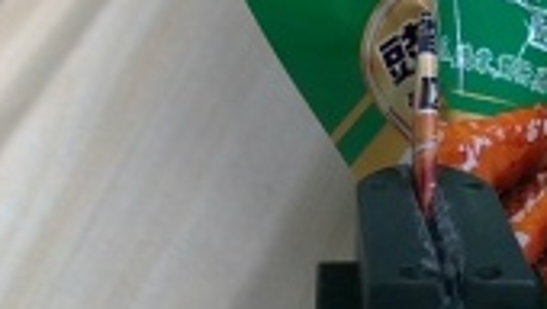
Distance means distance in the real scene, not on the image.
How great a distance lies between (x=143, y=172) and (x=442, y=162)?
0.092m

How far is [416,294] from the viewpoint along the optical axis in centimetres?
7.7

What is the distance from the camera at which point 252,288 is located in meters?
0.163

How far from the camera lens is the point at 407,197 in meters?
0.097

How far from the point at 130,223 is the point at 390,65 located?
8.6cm

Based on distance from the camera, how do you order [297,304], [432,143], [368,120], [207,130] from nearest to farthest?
[432,143] → [368,120] → [297,304] → [207,130]

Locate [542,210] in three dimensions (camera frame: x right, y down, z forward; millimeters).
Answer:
(47, 10, 116)

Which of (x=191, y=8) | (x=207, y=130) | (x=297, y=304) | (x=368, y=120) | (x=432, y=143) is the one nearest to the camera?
(x=432, y=143)

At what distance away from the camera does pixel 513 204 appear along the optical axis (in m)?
0.119

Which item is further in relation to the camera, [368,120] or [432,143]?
[368,120]

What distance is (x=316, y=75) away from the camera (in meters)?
0.129

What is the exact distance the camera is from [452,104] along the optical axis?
0.398 feet

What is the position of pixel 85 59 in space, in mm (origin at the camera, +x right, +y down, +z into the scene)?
(-52, -26, 204)

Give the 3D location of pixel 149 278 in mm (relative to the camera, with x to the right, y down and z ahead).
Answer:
(-28, 29, 167)

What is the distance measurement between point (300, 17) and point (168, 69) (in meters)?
0.082

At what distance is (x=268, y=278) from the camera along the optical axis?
0.540ft

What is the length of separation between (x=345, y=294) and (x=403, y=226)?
12mm

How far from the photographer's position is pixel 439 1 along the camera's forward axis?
4.68 inches

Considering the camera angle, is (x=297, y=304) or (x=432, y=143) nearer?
(x=432, y=143)

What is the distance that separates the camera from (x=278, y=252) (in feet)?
0.552

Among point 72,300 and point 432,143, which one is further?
point 72,300

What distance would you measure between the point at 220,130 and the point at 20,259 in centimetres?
5.8
